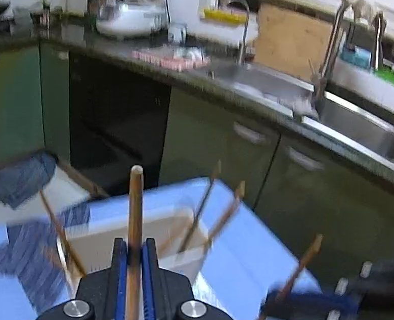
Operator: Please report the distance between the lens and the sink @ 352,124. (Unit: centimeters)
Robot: I'd say 96 cm.
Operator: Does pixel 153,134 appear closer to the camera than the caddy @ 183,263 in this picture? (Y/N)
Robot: N
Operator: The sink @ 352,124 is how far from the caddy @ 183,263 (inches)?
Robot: ~35 in
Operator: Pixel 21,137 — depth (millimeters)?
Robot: Depth: 1574 mm.
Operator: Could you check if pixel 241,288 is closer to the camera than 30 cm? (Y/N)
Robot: N
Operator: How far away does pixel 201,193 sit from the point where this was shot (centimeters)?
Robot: 62 cm.
